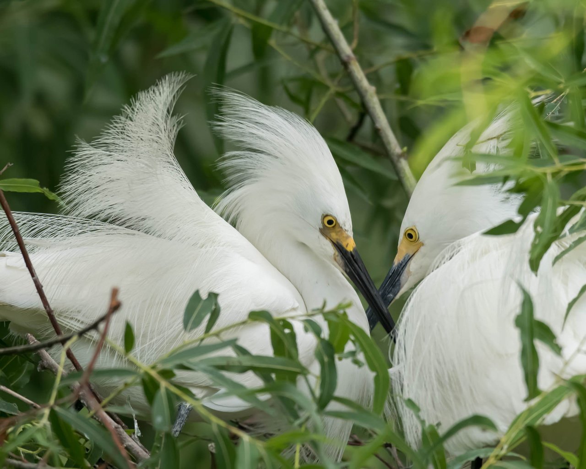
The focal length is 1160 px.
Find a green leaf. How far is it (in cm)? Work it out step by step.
Location: (217, 73)
Edges: (218, 152), (227, 19)
Apparent span = sqrt((227 - 218)^2 + (152 - 19)^2) = 133 px
Real span: about 11.9 cm
Depth = focal length * real span / apparent span = 1160 * 11.9 / 133 = 103.8 cm
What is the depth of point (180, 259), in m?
0.854
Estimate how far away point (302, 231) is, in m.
0.929
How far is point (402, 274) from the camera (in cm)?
95.1
